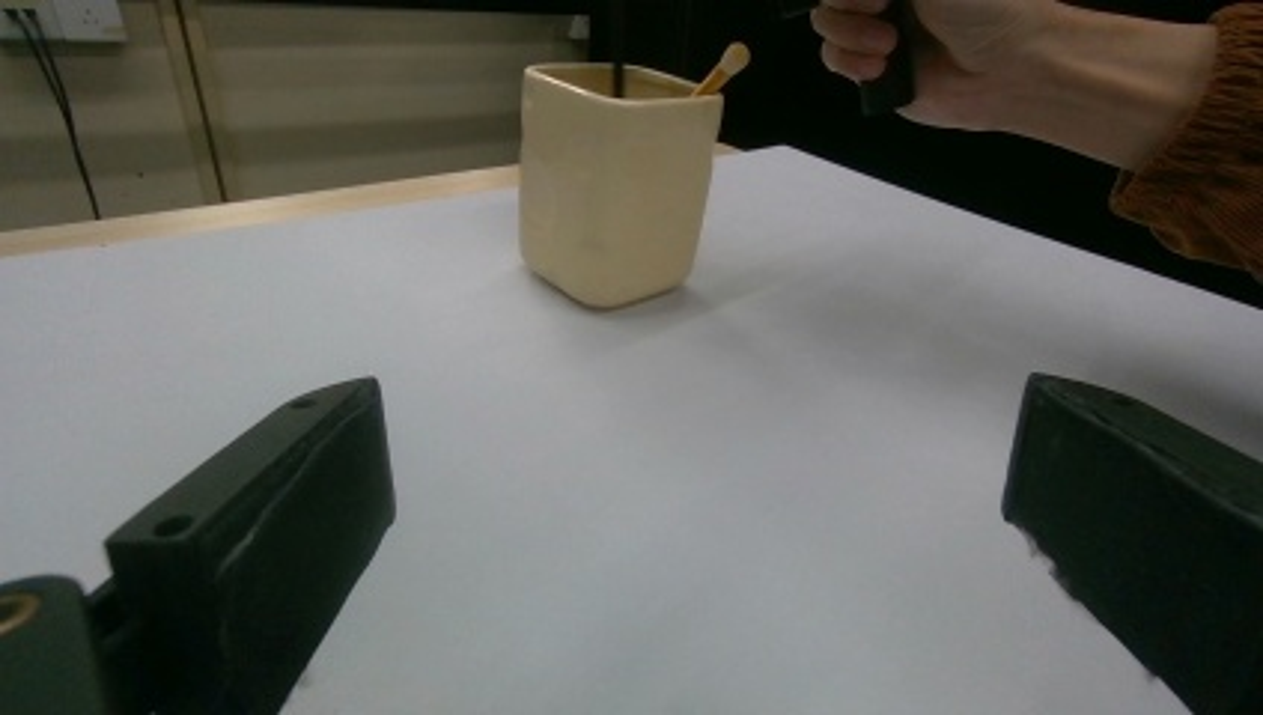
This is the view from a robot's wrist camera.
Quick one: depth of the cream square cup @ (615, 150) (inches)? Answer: roughly 11.7 in
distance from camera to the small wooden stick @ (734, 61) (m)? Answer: roughly 0.317 m
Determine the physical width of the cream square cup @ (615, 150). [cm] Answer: roughly 9.7 cm
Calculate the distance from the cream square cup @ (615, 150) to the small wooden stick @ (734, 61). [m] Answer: roughly 0.080 m
